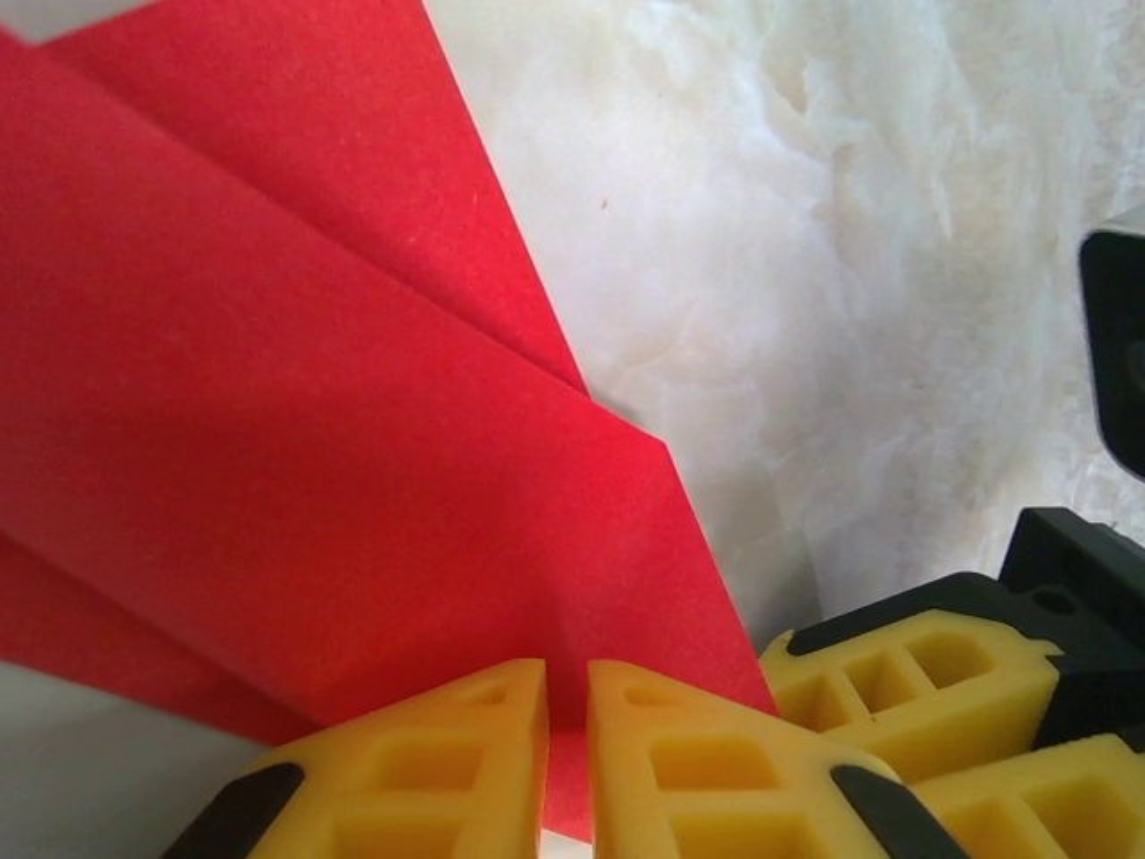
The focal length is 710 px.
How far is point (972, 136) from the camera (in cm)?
17.1
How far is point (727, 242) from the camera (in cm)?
11.2
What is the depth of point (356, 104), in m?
0.069
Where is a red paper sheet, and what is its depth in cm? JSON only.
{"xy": [272, 451], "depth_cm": 6.6}
